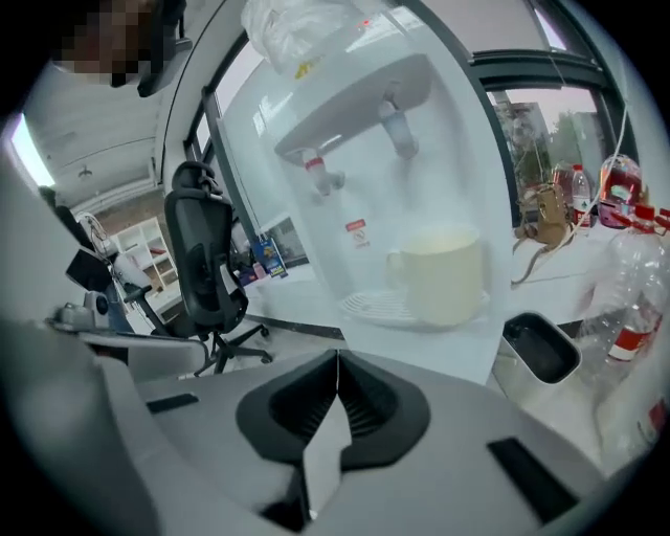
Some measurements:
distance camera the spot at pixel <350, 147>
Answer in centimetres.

Around 18.8 centimetres.

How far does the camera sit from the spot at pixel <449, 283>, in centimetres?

Depth: 12.5 centimetres.

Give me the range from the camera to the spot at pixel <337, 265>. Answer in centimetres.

The camera is 28.3 centimetres from the spot at pixel <337, 265>.

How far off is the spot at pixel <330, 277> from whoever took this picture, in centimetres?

Approximately 28.5 centimetres.

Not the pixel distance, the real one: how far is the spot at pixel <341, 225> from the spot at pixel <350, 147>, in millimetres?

Around 119 millimetres.

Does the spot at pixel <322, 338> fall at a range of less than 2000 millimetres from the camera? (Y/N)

Y

